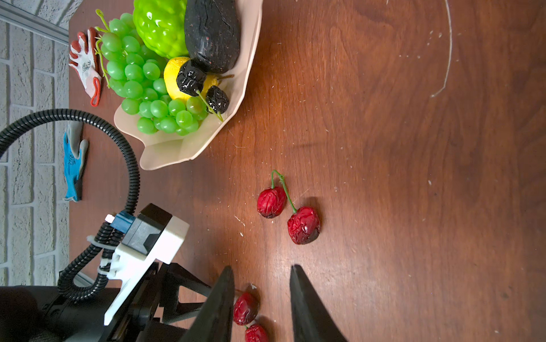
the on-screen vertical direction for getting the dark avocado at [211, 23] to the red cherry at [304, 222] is down
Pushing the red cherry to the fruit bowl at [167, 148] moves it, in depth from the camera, farther
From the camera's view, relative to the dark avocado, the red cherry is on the right.
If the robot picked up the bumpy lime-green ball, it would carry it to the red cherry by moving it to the right in the frame.
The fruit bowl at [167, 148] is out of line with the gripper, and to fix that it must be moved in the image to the right.
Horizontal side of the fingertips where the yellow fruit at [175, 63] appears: left
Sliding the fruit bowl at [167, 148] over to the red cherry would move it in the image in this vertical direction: down.
